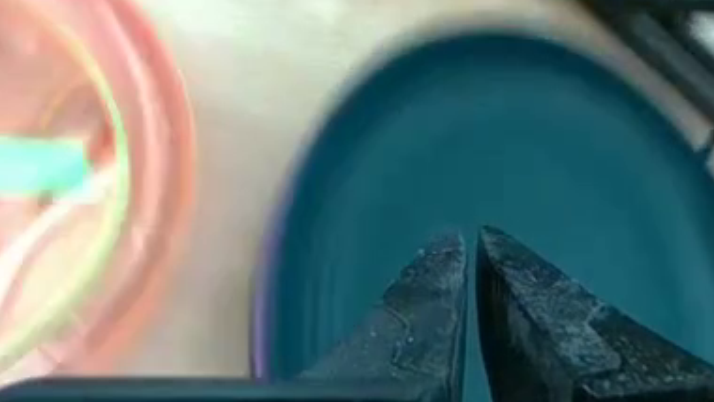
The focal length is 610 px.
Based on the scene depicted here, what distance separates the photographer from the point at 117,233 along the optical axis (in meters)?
0.18

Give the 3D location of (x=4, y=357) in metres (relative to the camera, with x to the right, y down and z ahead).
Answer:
(-0.085, 0.038, 0.160)

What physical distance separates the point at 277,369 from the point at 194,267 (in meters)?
0.05

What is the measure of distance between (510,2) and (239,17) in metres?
0.33

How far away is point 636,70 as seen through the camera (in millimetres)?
514

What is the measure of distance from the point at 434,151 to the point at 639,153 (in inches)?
3.63

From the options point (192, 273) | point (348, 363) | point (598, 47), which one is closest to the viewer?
point (348, 363)

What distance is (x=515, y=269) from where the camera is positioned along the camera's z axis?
0.09 m

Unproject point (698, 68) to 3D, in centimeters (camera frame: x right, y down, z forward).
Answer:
(31.8, -12.3, 52.9)

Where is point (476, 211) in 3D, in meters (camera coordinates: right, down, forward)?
(0.042, 0.003, 0.211)

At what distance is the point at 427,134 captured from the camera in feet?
0.68

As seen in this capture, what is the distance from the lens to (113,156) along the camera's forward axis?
18.3 cm

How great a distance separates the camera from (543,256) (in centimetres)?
21.9

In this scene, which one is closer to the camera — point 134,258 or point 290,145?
point 134,258

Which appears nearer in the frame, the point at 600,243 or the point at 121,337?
the point at 121,337

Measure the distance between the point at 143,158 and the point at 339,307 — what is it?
0.231ft

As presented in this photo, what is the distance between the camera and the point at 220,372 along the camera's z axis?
0.589ft

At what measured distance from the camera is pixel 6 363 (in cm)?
15.9

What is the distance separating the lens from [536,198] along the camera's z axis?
0.22 metres

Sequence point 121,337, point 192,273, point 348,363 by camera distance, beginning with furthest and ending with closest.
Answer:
point 192,273 → point 121,337 → point 348,363

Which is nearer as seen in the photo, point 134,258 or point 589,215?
point 134,258

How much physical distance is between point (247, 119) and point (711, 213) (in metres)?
0.18

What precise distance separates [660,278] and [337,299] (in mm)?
136
